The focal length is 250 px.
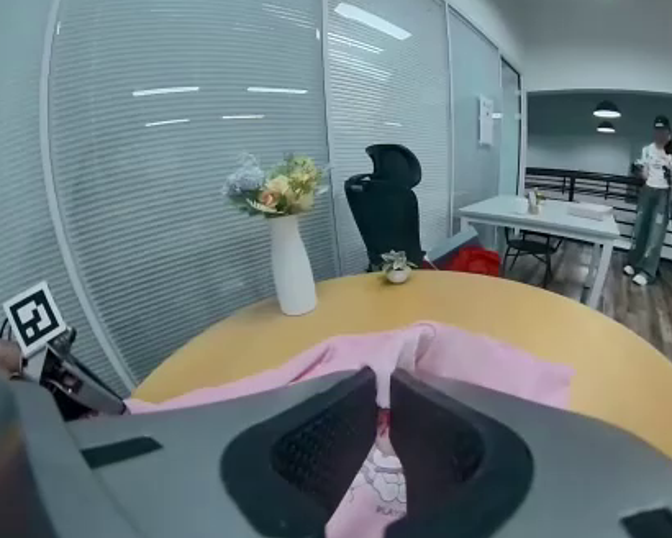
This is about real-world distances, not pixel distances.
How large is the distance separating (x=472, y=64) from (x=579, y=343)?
2.35 meters

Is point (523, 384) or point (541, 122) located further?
point (541, 122)

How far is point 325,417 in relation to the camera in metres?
0.08

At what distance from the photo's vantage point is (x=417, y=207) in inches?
29.59

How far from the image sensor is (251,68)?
2.580 ft

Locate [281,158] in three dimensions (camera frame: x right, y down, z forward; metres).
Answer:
(-0.239, -0.452, 0.977)

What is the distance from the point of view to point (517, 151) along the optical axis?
98.18 inches

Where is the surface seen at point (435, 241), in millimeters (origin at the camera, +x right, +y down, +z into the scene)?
(747, -201, 1755)

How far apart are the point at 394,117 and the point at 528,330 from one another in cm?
130.3

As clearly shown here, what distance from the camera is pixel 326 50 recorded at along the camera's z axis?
0.90 metres

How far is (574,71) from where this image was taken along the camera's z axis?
61.86 inches

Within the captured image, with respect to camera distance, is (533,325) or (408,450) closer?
(408,450)

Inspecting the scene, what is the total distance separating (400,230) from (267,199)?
53.1cm

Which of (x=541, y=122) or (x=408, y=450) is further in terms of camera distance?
(x=541, y=122)

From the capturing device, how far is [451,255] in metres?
0.96

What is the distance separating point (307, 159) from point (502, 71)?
9.985 feet

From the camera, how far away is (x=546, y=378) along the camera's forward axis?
271mm

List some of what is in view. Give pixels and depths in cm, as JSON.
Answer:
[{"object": "vase", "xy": [292, 264], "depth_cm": 56.2}]
